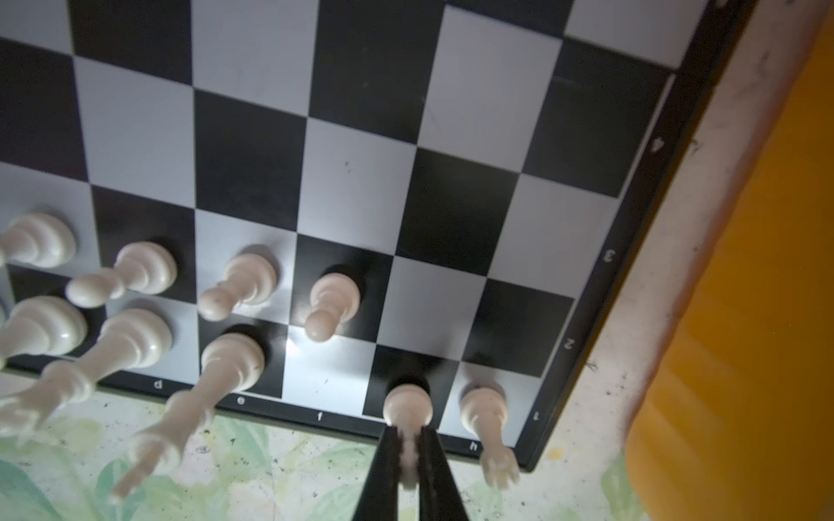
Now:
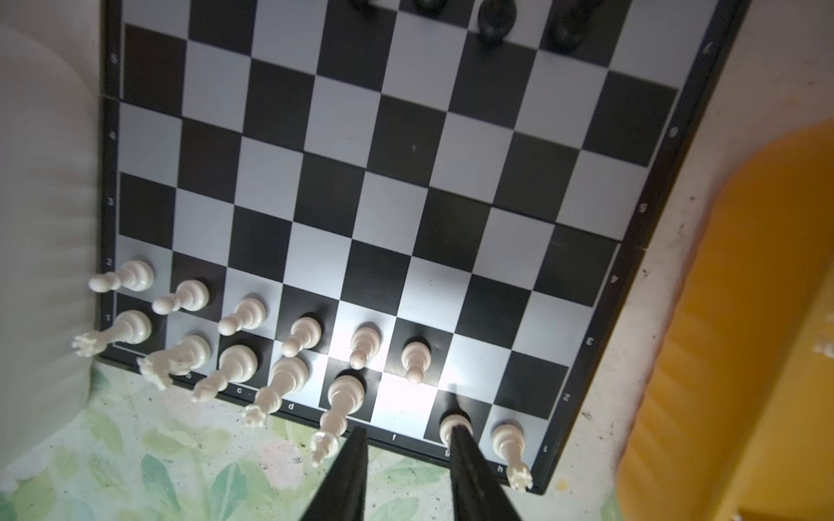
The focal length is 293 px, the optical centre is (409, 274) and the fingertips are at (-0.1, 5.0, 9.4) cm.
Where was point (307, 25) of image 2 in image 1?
out of view
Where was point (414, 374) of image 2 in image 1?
[317, 322]
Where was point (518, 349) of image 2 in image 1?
[497, 276]
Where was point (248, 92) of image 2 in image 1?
out of view
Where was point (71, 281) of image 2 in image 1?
out of view
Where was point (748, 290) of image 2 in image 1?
out of view
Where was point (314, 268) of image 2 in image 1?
[145, 154]
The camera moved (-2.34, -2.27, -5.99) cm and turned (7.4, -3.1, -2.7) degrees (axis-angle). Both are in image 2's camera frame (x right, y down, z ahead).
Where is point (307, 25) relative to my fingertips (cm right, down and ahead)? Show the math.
Same point in image 1: out of view, so can't triangulate
Depth: about 13.2 cm
Right of the camera: about -4.6 cm
Down from the camera: about -10.5 cm
Offset = (right, down, depth) - fingertips = (-4.6, -10.5, 13.2) - (-0.1, 5.0, 9.4) = (-4.5, -15.5, 3.8) cm
If I closed now, would that point be between the fingertips? no
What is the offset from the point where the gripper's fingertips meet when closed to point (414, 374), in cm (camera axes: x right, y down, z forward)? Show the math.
Same point in image 1: (317, 322)
Lens distortion: small
With the camera's turn undone = (317, 322) rotated by (-7.4, 3.1, 2.7) degrees = (329, 357)
Parallax in x = 329 - 414 = -85 px
Pixels from centre = 329 - 409 = -80 px
Depth = (focal length * move right - pixels from centre * move ahead) / parallax = (293 * (-2.34) - (-80) * (-5.99)) / (-85) = (-685.62 - 479.2) / (-85) = -1164.82 / (-85) = 13.7 cm
Right of the camera: about 0.3 cm
Down from the camera: about 4.3 cm
Offset = (right, down, depth) - fingertips = (0.3, 4.3, 13.7) - (-0.1, 5.0, 9.4) = (0.4, -0.7, 4.3) cm
If I closed now, would that point be between the fingertips? no
